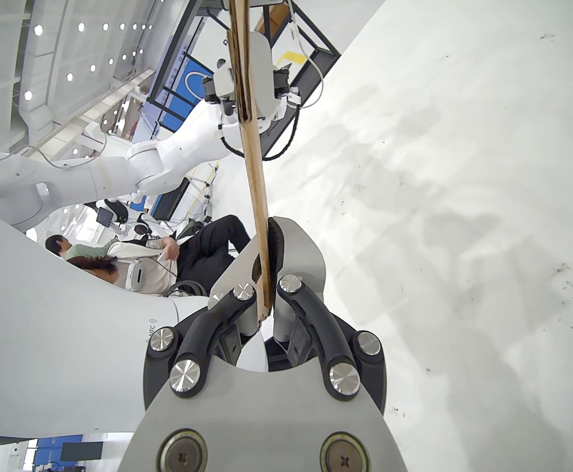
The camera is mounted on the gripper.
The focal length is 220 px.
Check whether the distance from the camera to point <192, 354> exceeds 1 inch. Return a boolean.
True

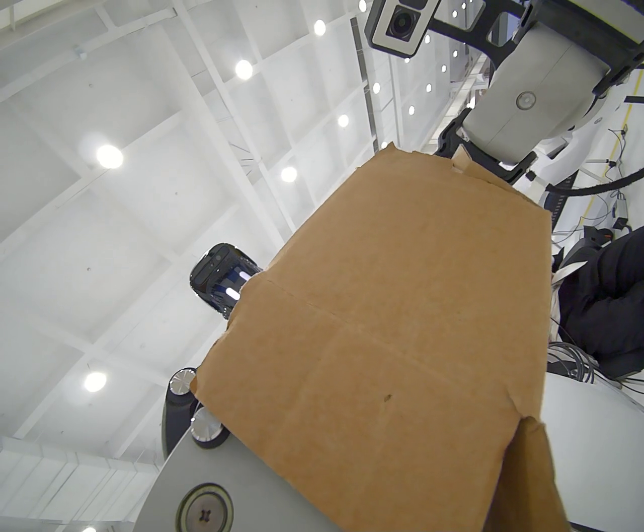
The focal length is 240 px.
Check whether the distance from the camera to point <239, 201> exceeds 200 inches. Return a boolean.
False

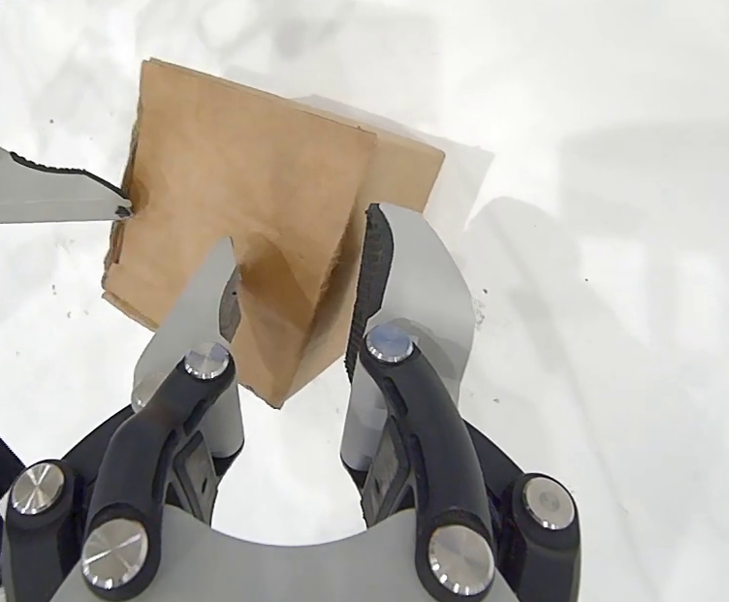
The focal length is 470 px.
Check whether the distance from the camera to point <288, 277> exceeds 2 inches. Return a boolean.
True

